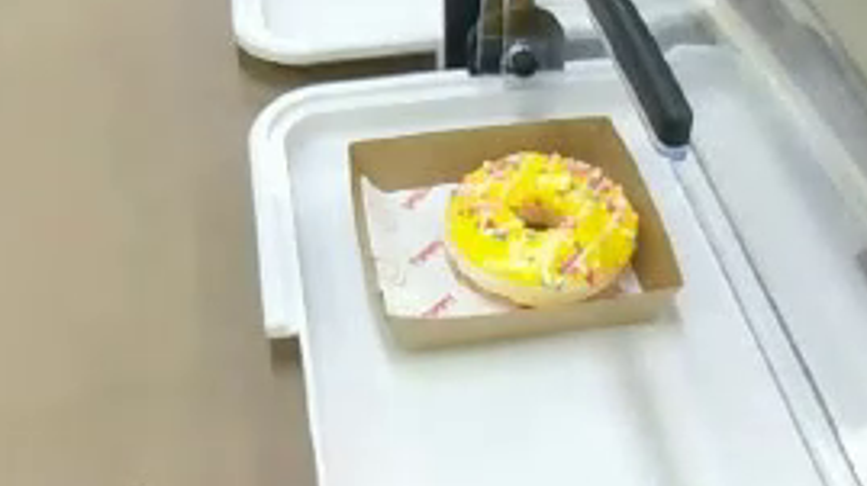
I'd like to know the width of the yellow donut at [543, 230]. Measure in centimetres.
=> Close to 9.1 cm.
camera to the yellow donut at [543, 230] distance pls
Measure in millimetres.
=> Maybe 571 mm.
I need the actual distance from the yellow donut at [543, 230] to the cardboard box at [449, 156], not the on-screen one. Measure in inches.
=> Around 2.9 in.
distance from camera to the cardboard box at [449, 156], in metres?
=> The depth is 0.617 m.
